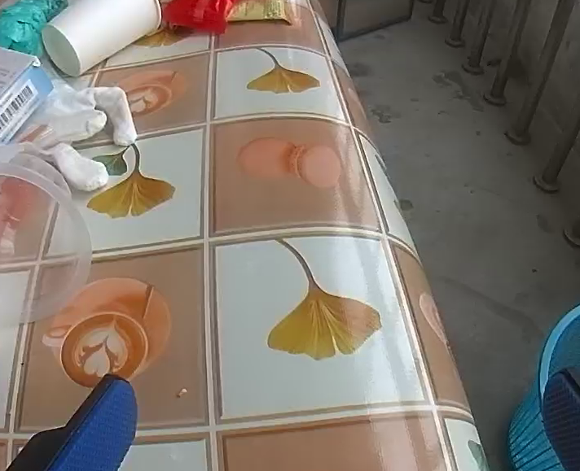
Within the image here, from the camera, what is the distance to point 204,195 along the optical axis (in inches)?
10.87

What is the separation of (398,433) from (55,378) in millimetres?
154

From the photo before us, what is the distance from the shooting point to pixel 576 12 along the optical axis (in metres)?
0.898

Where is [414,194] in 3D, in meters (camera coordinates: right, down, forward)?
(0.237, -0.080, 0.940)

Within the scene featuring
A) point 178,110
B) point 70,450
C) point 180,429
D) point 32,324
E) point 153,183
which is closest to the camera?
point 70,450

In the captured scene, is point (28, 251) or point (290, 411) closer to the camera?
point (290, 411)

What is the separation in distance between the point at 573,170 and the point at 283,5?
2.780 ft

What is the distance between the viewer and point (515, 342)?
2.403ft

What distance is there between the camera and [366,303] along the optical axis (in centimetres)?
23.2

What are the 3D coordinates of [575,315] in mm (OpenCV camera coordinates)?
(327, 92, 506)

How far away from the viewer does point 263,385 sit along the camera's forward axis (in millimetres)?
203

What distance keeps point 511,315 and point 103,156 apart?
0.691 m

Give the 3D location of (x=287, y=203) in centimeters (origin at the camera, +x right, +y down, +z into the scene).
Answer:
(-0.1, -1.7, 27.0)

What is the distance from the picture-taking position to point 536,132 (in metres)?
1.047

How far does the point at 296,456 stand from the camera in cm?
18.3

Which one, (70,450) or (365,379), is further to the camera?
(365,379)

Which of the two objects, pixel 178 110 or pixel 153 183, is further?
pixel 178 110

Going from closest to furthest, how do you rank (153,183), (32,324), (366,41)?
(32,324), (153,183), (366,41)

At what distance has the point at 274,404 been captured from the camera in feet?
0.648

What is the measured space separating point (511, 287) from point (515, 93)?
56.5 cm

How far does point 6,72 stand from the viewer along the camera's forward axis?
0.921ft

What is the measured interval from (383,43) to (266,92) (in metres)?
1.101

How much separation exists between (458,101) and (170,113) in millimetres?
974
